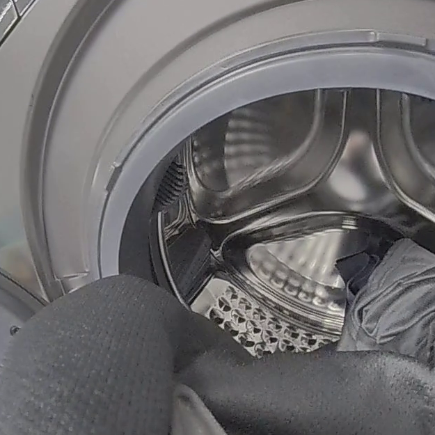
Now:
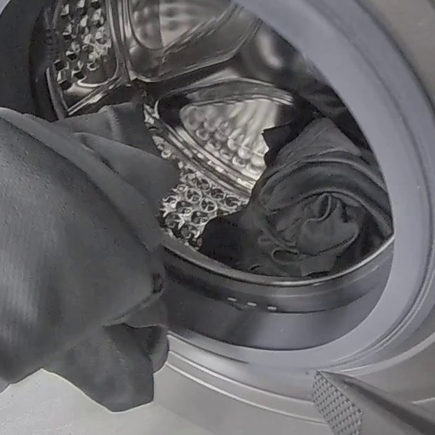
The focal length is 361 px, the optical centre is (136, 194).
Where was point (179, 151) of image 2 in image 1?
[247, 292]
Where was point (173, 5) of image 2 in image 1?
[240, 147]
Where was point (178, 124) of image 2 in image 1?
[244, 265]
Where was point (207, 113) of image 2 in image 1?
[276, 250]
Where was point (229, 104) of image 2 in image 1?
[298, 238]
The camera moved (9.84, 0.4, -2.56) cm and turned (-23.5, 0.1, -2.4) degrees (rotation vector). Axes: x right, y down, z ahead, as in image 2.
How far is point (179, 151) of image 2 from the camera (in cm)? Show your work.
In image 1: (247, 292)
Lens distortion: too large to triangulate
Depth: about 56.5 cm
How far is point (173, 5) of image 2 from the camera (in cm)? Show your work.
In image 1: (240, 147)
Lens distortion: too large to triangulate
Depth: about 42.7 cm
